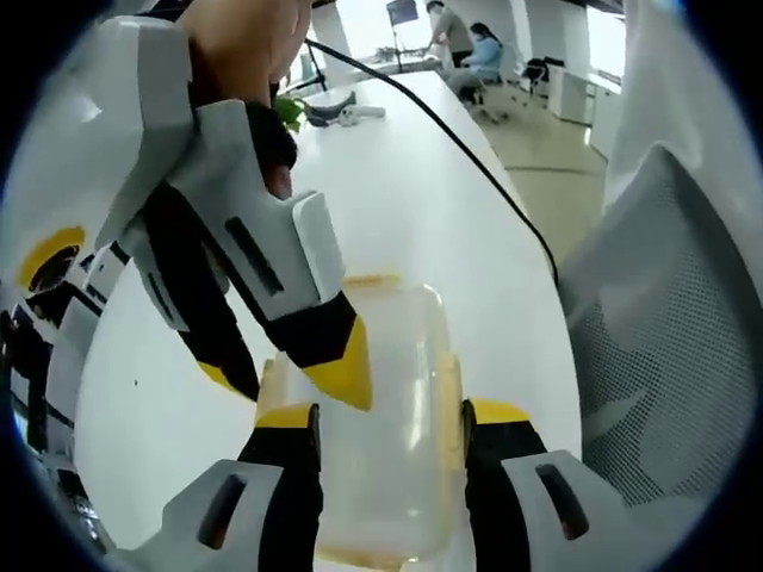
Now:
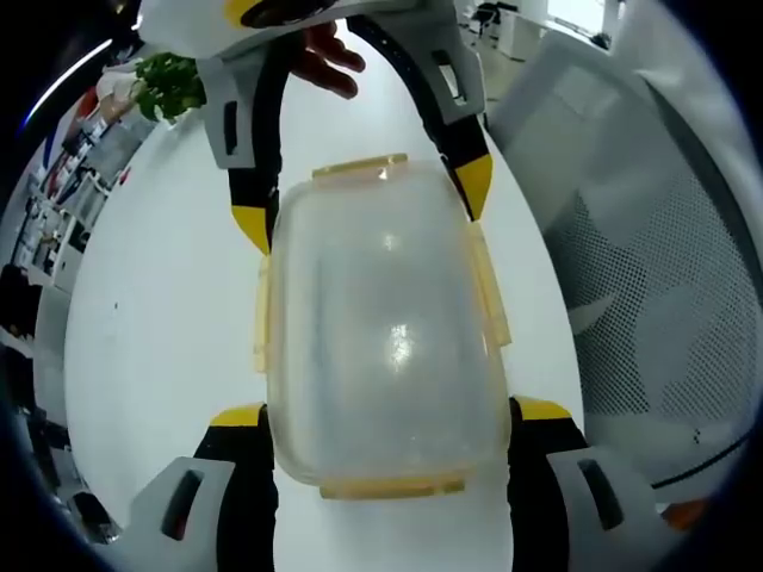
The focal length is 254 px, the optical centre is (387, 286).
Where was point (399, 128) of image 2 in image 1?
[452, 279]
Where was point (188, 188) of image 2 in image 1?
hidden
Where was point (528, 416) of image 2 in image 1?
on the gripper
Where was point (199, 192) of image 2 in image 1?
hidden
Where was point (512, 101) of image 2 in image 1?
[594, 250]
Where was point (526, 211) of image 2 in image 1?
[576, 425]
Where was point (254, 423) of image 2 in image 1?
on the gripper
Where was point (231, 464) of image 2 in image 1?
on the gripper
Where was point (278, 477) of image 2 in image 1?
out of view
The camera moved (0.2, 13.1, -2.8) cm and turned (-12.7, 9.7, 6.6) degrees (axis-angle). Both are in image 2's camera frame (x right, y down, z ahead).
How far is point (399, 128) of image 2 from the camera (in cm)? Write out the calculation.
Match in image 1: (452, 279)
Lens distortion: too large to triangulate
Estimated depth ≈ 27.0 cm
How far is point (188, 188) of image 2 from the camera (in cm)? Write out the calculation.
Match in image 1: hidden, so can't triangulate
Estimated depth ≈ 29.2 cm
